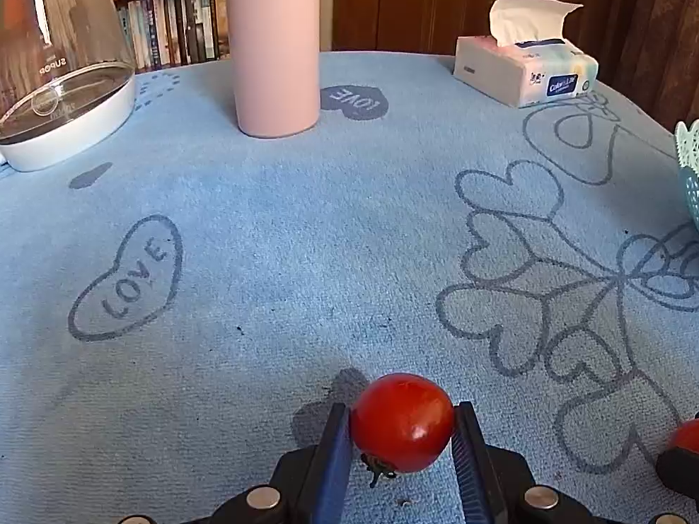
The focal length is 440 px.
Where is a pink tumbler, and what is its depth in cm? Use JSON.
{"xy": [274, 25], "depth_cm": 22.8}
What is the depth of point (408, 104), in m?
0.336
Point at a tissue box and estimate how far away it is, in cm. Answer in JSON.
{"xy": [525, 71], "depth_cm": 33.1}
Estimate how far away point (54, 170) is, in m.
0.243
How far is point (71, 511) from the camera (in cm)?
10.8
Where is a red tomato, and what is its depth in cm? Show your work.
Pixel: (401, 421)
Edges: (354, 445), (451, 401)
Size in the image = sqrt((451 - 354)^2 + (445 - 401)^2) = 107 px
Actual size: about 2.9 cm
Depth = focal length * actual size / size in the image = 440 * 2.9 / 107 = 11.9 cm
